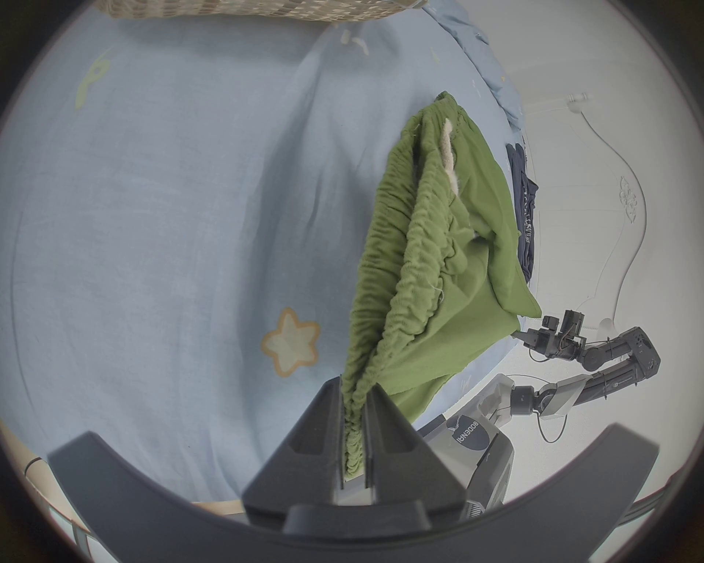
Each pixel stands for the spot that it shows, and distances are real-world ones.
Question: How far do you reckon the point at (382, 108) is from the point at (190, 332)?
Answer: About 198 mm

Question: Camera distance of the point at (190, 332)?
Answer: About 69 mm

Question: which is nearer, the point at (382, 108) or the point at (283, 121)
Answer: The point at (283, 121)

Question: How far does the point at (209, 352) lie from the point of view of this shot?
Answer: About 74 mm

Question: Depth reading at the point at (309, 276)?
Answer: About 103 mm

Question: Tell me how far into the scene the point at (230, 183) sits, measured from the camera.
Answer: About 74 mm

